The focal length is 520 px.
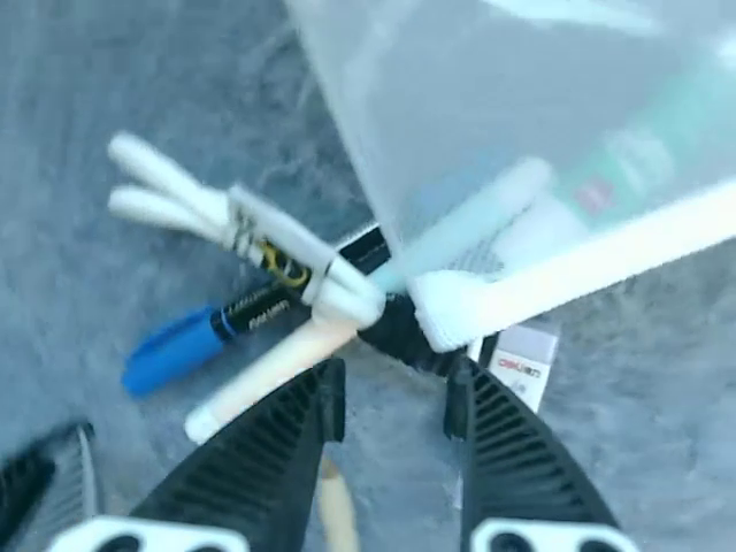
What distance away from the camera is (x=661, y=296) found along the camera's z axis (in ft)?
0.501

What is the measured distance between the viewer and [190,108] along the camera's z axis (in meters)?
0.163

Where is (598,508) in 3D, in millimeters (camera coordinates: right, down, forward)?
(34, 37, 82)

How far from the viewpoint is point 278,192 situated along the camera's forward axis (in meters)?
0.163

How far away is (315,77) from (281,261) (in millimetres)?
59

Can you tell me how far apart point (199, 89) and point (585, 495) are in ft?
0.492

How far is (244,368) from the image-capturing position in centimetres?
17.7

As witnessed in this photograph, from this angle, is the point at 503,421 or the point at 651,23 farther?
the point at 651,23

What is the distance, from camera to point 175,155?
16.6cm

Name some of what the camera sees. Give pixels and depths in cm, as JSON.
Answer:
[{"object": "blue-capped pen", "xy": [178, 345], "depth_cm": 16.8}]

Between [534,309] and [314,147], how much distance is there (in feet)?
0.276

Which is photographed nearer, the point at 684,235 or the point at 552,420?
the point at 684,235

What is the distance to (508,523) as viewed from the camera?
0.078 meters

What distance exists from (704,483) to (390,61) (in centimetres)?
15.8

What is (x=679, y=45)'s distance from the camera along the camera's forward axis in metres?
0.141

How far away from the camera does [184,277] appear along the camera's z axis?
173mm

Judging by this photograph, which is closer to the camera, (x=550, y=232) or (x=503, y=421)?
(x=503, y=421)

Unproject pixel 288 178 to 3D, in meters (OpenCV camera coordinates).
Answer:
(-0.029, -0.030, 0.162)
